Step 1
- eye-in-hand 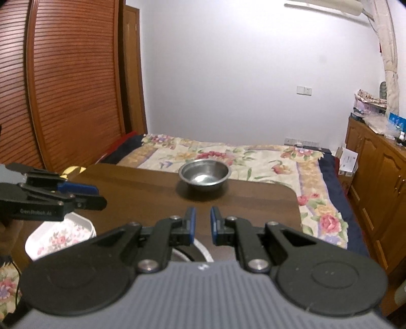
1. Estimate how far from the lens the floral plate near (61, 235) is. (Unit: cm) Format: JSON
{"result_cm": 29.6}
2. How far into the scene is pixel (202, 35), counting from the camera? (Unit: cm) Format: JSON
{"result_cm": 176.0}
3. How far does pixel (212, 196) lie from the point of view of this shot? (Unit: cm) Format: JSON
{"result_cm": 44.2}
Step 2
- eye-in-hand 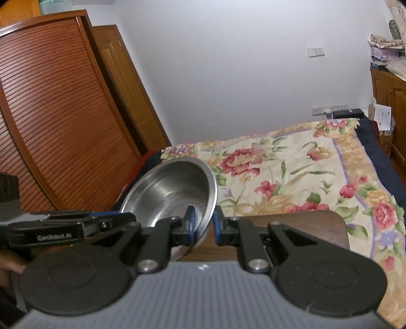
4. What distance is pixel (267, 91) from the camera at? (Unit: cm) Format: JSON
{"result_cm": 173.0}
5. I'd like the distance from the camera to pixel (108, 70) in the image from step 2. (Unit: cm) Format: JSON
{"result_cm": 108.6}
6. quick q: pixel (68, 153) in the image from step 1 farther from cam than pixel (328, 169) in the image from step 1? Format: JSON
{"result": false}
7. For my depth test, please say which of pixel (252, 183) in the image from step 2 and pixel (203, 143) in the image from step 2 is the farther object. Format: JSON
{"result": "pixel (203, 143) in the image from step 2"}
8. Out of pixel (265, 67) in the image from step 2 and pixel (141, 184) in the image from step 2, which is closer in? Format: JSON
{"result": "pixel (141, 184) in the image from step 2"}
